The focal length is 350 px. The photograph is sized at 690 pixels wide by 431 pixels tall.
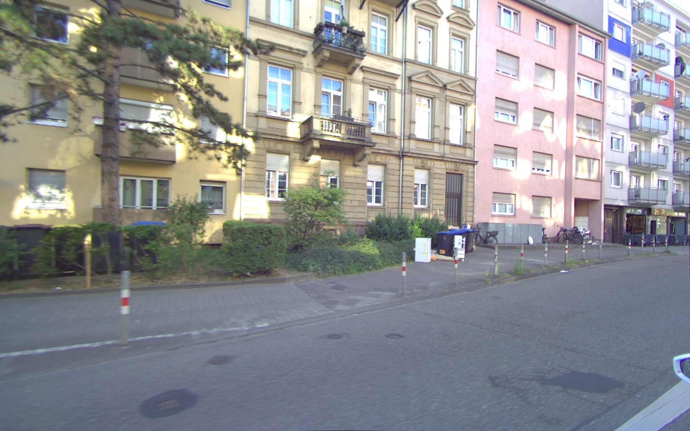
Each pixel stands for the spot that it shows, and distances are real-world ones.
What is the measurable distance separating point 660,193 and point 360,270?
32439 mm

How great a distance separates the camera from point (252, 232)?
8.23 m

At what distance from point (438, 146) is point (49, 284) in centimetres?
1774

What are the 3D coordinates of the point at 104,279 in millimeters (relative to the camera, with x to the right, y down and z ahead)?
(-4917, 1194, 7165)

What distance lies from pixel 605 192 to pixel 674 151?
555 inches

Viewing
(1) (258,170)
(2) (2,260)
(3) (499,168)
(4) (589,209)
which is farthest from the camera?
(4) (589,209)

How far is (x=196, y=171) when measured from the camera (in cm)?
1430

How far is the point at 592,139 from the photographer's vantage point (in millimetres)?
26617

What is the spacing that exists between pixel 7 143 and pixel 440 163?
18413mm

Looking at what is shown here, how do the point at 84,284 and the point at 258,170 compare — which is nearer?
the point at 84,284

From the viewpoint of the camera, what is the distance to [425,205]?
19480 mm

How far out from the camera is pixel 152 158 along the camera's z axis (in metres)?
13.4

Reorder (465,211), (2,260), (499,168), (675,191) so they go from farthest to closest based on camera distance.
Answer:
(675,191), (499,168), (465,211), (2,260)

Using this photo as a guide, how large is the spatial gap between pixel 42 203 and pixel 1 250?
7.37 meters

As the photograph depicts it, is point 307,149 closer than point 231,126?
No

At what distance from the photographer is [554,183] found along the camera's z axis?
82.4 feet

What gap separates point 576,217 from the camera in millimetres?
28279

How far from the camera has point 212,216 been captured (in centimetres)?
1462

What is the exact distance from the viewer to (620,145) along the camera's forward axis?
2876 centimetres

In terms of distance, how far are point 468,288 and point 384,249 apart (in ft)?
13.6

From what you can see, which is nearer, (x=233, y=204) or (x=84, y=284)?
(x=84, y=284)

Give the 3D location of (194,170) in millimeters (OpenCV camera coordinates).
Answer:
(-6186, -1850, 14258)

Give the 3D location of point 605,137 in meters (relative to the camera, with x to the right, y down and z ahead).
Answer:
(20.15, -6.05, 27.72)
